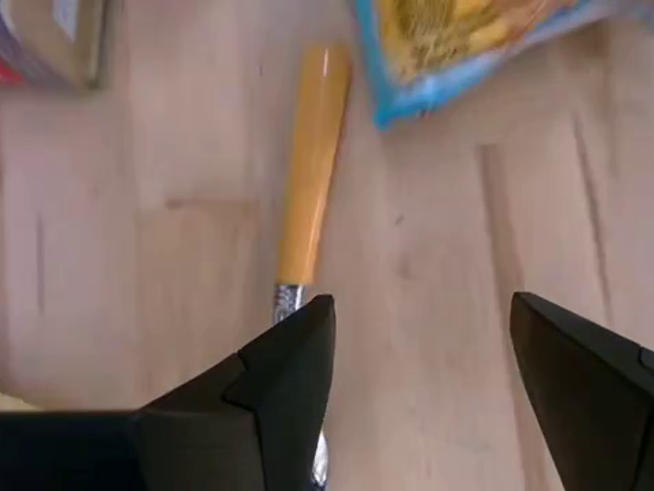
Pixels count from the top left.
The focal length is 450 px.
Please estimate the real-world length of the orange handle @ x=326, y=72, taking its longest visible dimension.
9.4cm
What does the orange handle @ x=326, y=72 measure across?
1.6cm
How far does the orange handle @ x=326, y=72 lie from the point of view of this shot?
17.3cm
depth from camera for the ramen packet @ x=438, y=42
13.4cm
